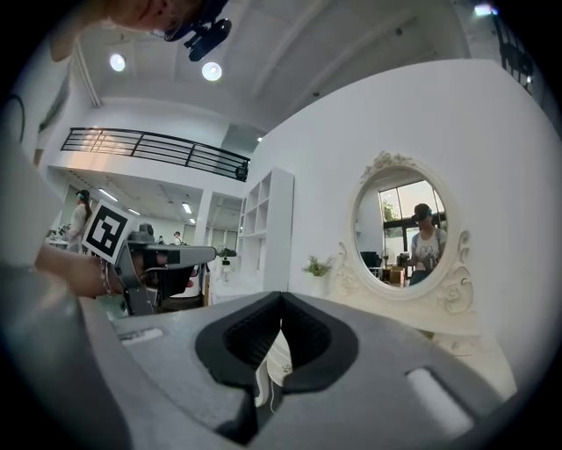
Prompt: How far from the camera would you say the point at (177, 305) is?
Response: approximately 153.2 cm

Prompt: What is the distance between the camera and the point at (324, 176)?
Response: approximately 100.3 cm

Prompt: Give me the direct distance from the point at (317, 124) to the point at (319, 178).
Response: approximately 71.0 cm

